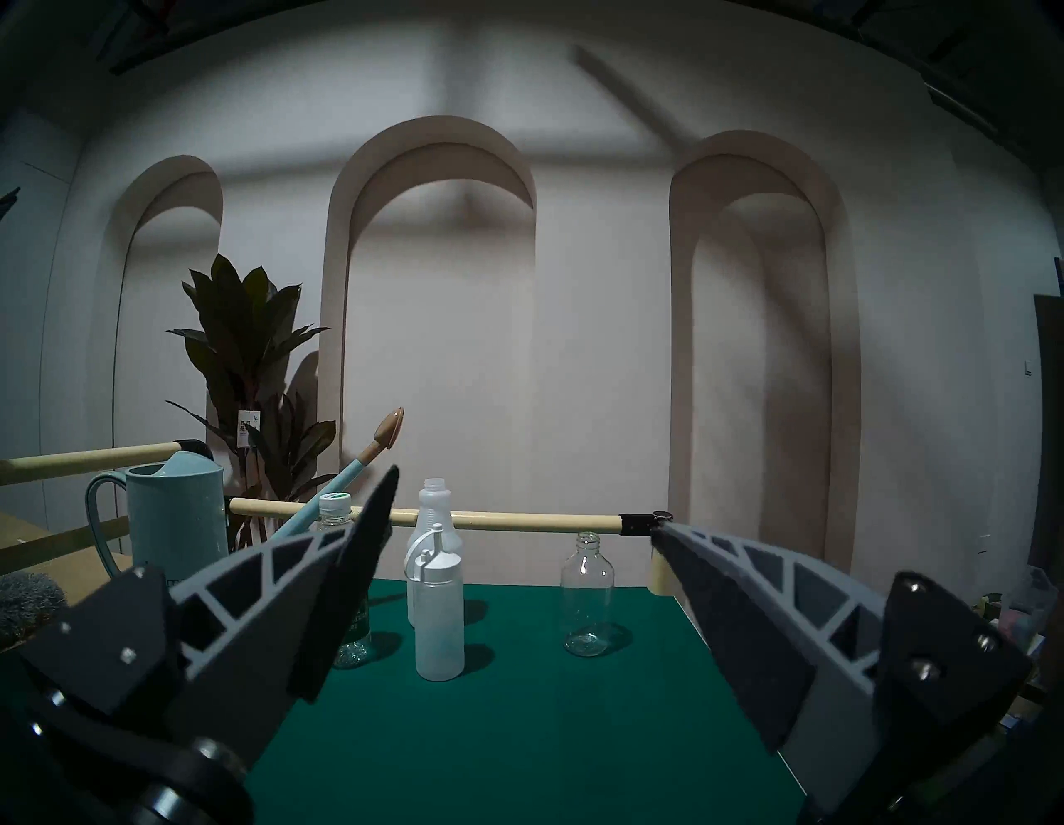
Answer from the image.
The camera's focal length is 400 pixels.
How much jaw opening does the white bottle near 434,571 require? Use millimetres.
Probably around 49 millimetres.
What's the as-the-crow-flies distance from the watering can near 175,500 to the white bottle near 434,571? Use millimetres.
289 millimetres
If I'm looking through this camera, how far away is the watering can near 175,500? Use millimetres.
Its depth is about 378 millimetres.
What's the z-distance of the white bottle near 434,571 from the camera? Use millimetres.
It's 391 millimetres away.
